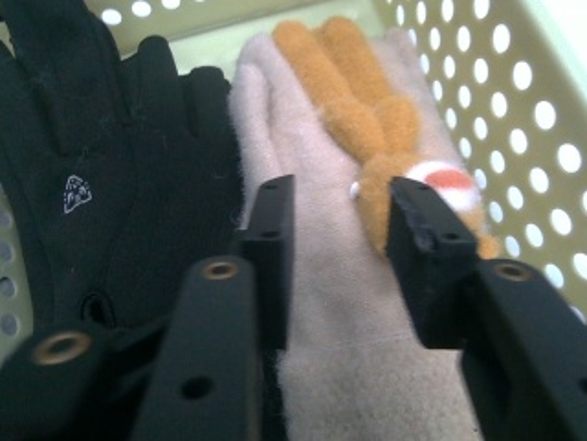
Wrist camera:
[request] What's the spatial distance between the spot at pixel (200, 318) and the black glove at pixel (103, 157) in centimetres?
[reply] ~11.2 cm
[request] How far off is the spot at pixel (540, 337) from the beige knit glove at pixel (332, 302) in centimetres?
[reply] ~7.0 cm
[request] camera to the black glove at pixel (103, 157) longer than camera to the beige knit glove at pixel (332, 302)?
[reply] yes
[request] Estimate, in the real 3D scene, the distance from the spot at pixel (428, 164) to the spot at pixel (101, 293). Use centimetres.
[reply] ~11.5 cm
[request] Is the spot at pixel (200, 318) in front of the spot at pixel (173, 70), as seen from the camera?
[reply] yes
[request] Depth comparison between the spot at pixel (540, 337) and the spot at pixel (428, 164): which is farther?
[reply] the spot at pixel (428, 164)
